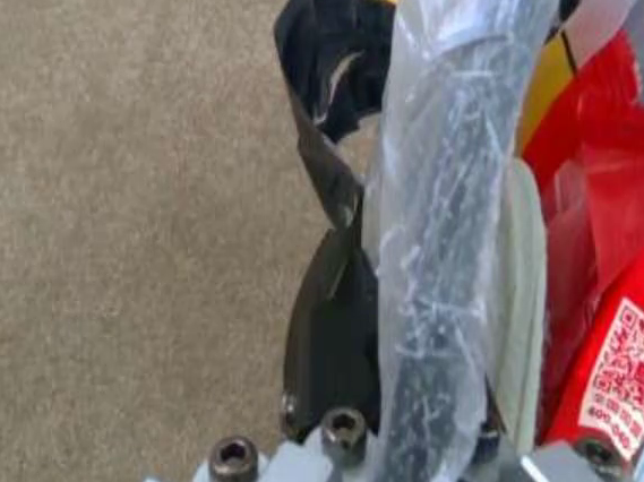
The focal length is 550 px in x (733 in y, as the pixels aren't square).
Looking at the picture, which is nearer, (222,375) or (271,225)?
(222,375)

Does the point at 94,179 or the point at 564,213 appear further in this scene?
the point at 94,179

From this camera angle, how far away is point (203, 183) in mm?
437

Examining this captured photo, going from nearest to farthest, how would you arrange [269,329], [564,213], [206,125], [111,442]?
[564,213], [111,442], [269,329], [206,125]

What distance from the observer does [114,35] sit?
1.545 ft

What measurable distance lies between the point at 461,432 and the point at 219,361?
310mm

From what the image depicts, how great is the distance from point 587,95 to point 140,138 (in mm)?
364

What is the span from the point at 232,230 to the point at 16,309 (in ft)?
0.507

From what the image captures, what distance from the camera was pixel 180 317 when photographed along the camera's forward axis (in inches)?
15.45

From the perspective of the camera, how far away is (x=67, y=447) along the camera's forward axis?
0.344m

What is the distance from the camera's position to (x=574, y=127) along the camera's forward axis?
0.148m

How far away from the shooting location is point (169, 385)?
373mm

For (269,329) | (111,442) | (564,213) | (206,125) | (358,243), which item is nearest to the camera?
(358,243)

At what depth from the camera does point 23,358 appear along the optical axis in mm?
359

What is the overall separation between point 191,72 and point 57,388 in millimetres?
223

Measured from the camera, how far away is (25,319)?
369mm

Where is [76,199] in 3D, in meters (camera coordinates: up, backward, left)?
(0.022, -0.409, 0.181)

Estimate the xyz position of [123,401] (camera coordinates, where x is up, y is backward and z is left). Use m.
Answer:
(-0.080, -0.362, 0.132)

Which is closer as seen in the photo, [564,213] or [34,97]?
[564,213]

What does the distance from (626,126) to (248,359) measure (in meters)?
0.292

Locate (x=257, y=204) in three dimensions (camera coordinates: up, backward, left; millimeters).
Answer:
(21, -441, 51)

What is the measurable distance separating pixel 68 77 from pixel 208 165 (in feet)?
0.406

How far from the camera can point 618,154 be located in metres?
0.150
